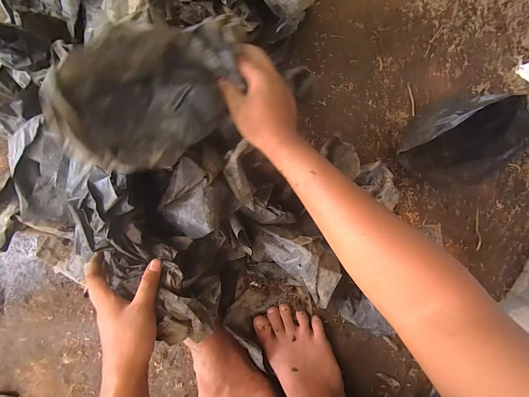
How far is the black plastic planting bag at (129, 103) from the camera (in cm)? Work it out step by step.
Endpoints: (39, 88), (245, 88)
True span ≈ 24.5 cm
Span in the image = 245 − 39 = 206 px
Focal length ≈ 260 px
Distance = focal length × true span / span in the image = 260 × 24.5 / 206 = 30.9 cm
